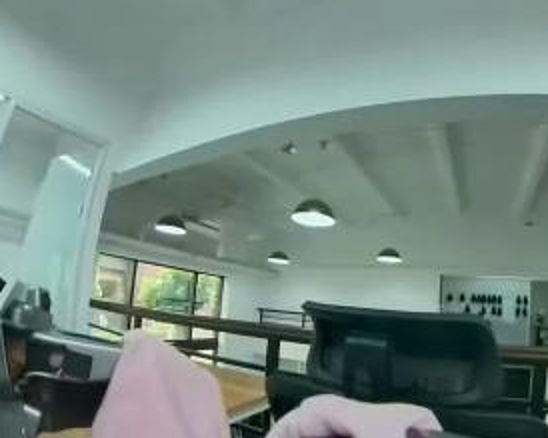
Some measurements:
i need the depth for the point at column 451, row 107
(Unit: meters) 1.38
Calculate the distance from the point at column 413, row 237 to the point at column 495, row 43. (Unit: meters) 5.33
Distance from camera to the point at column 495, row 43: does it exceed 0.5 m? Yes
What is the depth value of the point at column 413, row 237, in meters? 6.08
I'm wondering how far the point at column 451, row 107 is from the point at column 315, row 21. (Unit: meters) 1.36
